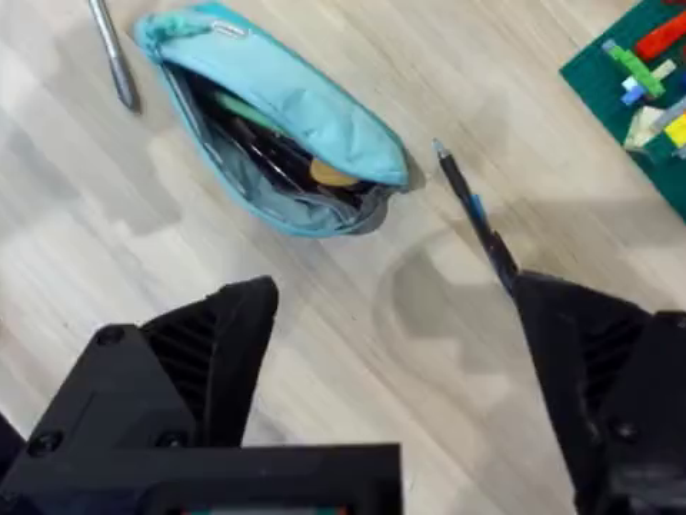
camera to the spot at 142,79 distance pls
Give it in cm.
48.4 centimeters

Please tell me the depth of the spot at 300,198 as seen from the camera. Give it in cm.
40.5 centimeters

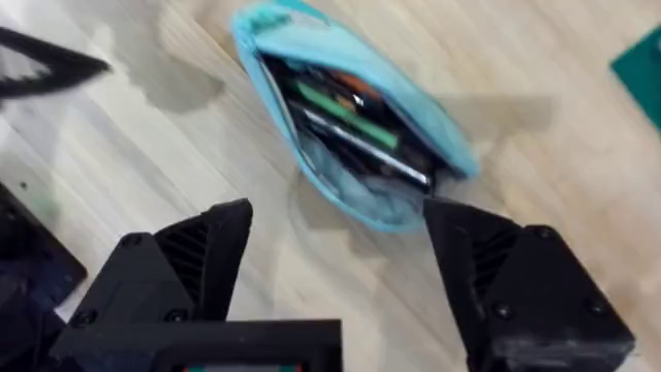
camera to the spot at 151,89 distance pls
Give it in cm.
38.3 centimeters

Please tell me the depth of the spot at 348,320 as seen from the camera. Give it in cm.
39.8 centimeters

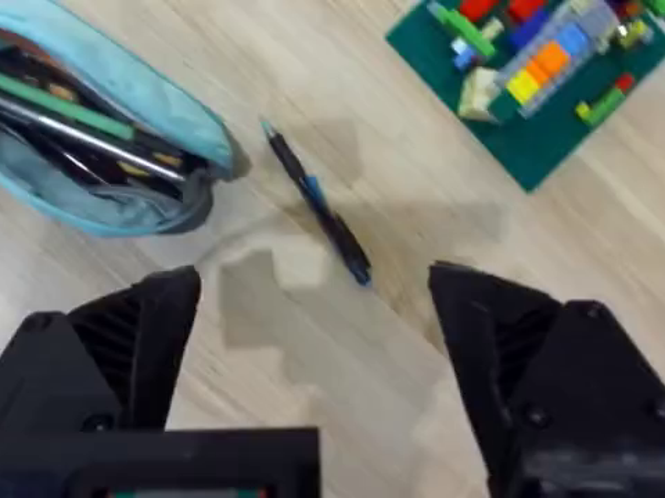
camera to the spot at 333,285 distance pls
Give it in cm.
38.3 centimeters

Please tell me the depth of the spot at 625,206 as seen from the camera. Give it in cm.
40.3 centimeters

